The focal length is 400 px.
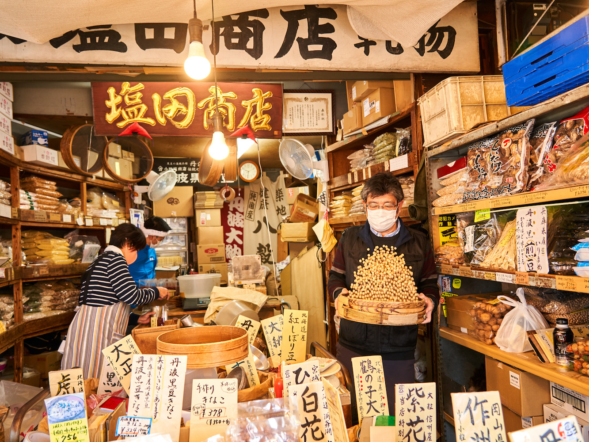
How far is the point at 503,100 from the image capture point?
259 cm

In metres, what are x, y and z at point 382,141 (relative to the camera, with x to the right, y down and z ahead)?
(0.77, -0.70, 3.57)

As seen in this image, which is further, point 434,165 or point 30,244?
point 30,244

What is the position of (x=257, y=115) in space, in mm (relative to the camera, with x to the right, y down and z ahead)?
(-332, -950, 3626)

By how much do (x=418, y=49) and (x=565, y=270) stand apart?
6.17 ft

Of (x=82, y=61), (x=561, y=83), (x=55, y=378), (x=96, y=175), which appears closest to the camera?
(x=55, y=378)

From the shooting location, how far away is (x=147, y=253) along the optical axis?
485 cm

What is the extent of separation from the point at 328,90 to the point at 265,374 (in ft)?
10.1

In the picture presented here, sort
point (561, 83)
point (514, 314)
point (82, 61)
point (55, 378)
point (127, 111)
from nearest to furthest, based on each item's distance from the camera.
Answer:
point (55, 378)
point (561, 83)
point (514, 314)
point (82, 61)
point (127, 111)

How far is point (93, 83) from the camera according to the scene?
10.8 feet

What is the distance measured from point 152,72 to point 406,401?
300cm

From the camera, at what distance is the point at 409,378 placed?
7.60 feet

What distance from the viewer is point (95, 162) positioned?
13.8ft

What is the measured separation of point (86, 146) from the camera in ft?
13.3

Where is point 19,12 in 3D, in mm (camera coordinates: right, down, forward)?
(-1583, -1201, 2273)

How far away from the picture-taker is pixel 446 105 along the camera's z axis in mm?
2546

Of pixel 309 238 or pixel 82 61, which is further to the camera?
pixel 309 238

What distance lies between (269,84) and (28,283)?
10.7 feet

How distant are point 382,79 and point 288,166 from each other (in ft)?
4.22

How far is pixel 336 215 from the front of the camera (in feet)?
13.7

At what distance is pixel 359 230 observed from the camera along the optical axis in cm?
255

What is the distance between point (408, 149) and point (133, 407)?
8.84 ft

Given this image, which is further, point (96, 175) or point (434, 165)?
point (96, 175)
